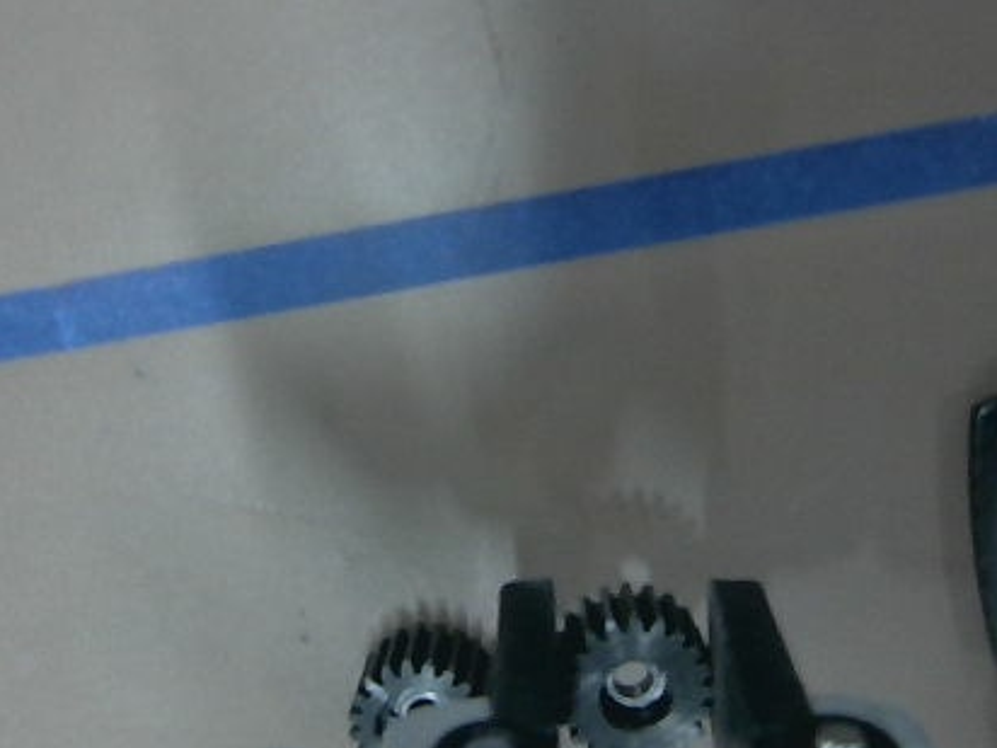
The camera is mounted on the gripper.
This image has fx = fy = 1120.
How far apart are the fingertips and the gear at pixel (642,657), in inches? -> 0.5 in from the fingertips.
